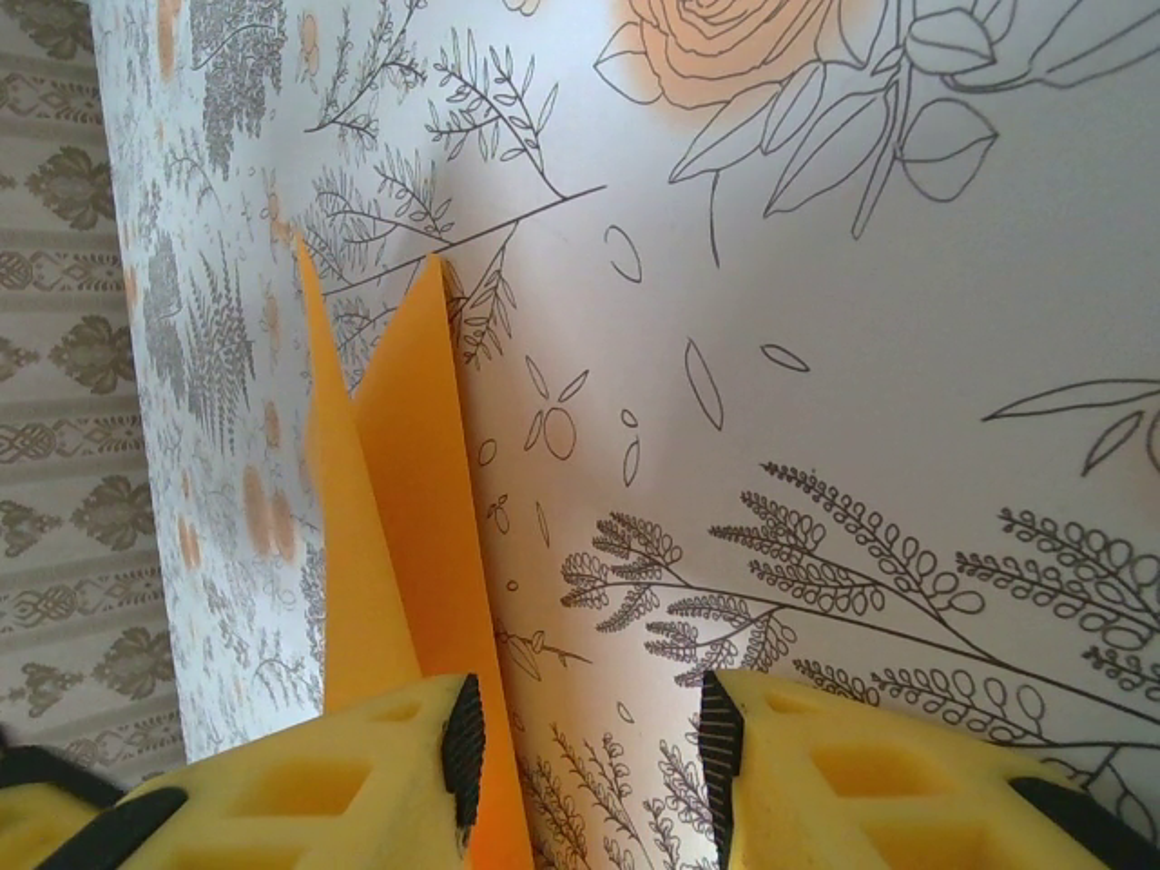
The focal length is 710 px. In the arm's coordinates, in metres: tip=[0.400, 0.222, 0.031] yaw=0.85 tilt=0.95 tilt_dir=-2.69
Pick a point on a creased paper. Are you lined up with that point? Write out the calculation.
Creased paper: at (408, 490)
Where the gripper would land if lowered straight down: (694, 664)
Gap right in the image ≈ -0.073 m
Gap up in the image ≈ 0.017 m
Image right, in the arm's axes = (cos(yaw), sin(yaw)) = (cos(0.85), sin(0.85)) = (0.660, 0.751)
Image up, in the arm's axes = (-sin(yaw), cos(yaw)) = (-0.751, 0.660)
Move = gap right × image right + gap up × image up = -0.073 × (0.660, 0.751) + 0.017 × (-0.751, 0.660) = (-0.061, -0.044) m
New position = tip + move = (0.400, 0.222) + (-0.061, -0.044) = (0.339, 0.178) m
Length of the move = √((-0.061)² + (-0.044)²) = 0.075 m
Lined up (within 0.02 m)? 0.075 ≥ 0.02, so no
